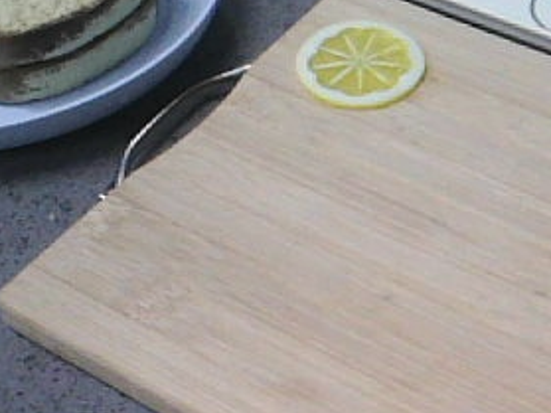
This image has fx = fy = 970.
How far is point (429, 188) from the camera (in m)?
0.394
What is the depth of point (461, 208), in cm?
38.7
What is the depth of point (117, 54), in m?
0.451
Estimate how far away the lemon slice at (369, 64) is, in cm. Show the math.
True size ≈ 5.7 cm
Edge pixels: (297, 64), (425, 64)
Size in the image = 425 - 297 = 128 px
Depth = focal length * true size / size in the image = 970 * 5.7 / 128 = 43.2 cm
